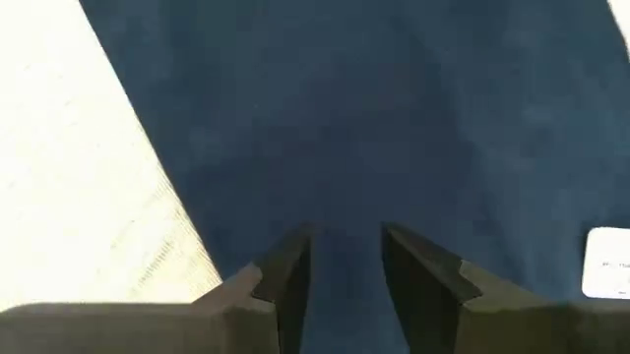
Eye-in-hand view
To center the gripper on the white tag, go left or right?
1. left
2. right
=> 2
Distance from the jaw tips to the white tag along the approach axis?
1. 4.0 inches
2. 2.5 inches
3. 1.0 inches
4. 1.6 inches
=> 2
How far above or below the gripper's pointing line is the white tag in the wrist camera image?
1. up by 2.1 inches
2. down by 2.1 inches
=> 2
